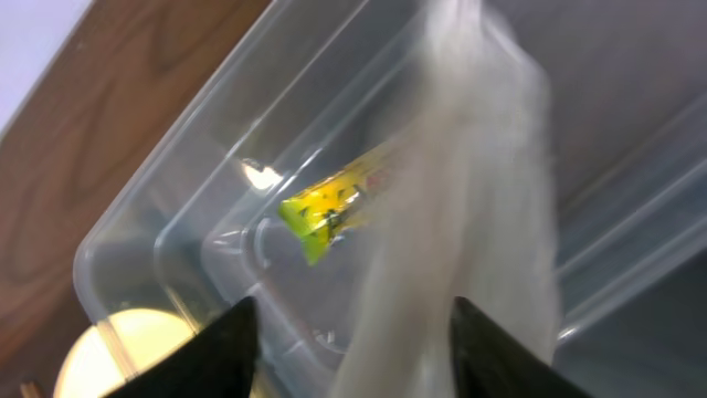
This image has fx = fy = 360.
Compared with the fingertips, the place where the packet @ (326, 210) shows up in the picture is higher.
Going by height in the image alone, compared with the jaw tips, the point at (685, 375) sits lower.
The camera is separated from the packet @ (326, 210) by 18.6cm.
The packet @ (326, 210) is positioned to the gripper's left.
